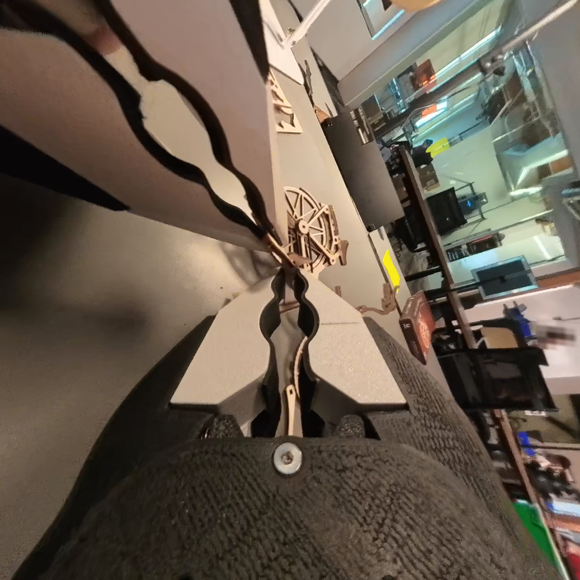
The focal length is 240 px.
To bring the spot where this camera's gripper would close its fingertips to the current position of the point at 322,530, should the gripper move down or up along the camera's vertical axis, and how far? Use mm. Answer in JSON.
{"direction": "down", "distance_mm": 54}

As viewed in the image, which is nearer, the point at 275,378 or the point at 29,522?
the point at 29,522

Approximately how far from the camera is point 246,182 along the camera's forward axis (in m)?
0.09

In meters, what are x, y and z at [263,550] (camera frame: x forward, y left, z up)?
(0.039, 0.004, -0.042)

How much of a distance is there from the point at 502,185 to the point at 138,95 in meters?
6.73

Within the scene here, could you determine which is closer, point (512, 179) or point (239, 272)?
point (239, 272)

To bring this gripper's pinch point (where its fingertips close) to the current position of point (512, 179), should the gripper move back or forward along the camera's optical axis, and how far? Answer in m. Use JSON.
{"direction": "forward", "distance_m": 4.590}

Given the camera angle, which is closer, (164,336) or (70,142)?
(70,142)

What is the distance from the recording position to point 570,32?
9.844ft

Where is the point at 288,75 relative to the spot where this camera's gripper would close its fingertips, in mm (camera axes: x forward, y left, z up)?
(216, 2, 313)

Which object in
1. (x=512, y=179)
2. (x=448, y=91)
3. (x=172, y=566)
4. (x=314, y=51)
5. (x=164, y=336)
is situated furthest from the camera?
(x=512, y=179)

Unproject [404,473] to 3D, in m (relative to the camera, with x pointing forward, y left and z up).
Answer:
(0.048, -0.023, -0.036)

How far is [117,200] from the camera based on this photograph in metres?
0.07

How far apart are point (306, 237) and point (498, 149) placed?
6.71m

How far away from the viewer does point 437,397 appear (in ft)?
0.22

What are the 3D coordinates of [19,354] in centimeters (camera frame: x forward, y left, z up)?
(8.0, 8.9, -2.1)

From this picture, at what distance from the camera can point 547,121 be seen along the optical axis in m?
3.93

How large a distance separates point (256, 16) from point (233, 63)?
1.2 cm

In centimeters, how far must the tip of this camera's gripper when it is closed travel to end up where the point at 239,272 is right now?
3.9

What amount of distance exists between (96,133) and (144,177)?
14 mm

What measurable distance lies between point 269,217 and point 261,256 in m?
0.10

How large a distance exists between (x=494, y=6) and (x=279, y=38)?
5.93 meters

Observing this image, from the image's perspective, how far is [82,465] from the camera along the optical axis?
0.275 feet

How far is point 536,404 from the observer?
1.60 meters

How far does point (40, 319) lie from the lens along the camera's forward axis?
0.09 m

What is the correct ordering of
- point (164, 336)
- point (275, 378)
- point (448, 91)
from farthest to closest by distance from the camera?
point (448, 91)
point (275, 378)
point (164, 336)

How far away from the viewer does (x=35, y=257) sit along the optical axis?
9.0cm
